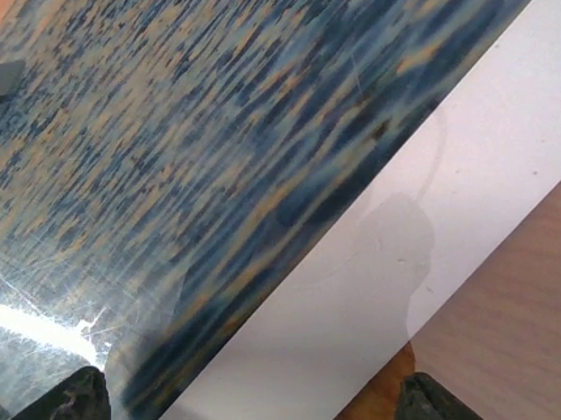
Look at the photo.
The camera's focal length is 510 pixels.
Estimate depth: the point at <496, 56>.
98mm

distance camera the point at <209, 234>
104mm

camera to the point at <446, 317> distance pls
101mm

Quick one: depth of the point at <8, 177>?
109mm

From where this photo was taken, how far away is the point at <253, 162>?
103mm

